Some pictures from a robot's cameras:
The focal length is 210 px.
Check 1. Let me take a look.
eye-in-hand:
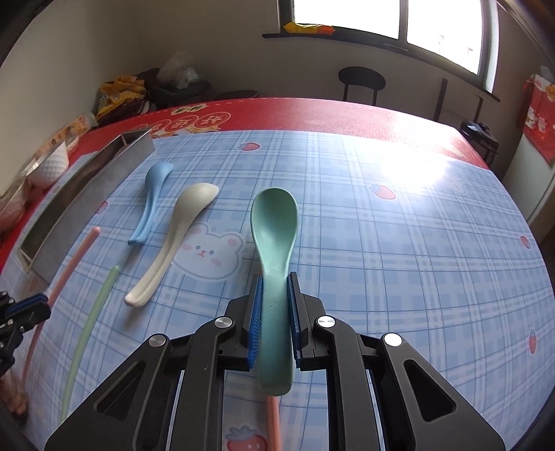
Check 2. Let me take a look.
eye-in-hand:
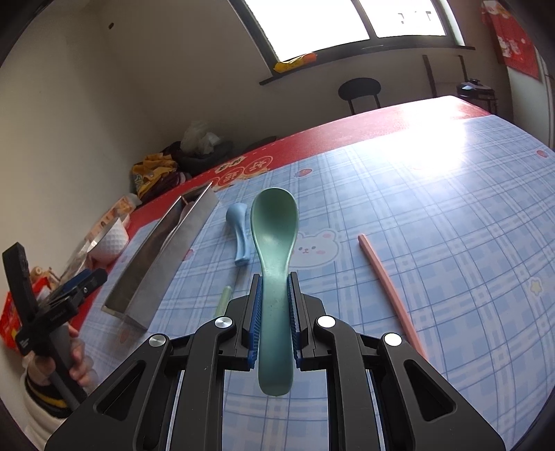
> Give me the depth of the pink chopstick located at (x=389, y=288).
13.4 cm
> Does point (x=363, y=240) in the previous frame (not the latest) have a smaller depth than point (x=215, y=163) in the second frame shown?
yes
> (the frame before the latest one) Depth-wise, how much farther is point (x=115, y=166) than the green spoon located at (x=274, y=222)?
6.7 cm
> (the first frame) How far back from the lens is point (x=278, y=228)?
15.9 cm
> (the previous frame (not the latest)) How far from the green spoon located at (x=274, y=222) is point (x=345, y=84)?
110.0 cm
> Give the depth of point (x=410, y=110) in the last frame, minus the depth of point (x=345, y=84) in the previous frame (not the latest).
-50.3 cm
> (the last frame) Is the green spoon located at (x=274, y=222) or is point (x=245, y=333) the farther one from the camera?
the green spoon located at (x=274, y=222)
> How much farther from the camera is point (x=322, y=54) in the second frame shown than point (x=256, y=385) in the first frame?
75.9 cm
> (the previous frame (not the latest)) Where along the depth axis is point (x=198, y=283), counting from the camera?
15.0 cm
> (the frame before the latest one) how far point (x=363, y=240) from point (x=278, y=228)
7.3 cm
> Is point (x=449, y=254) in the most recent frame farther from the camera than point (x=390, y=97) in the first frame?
no
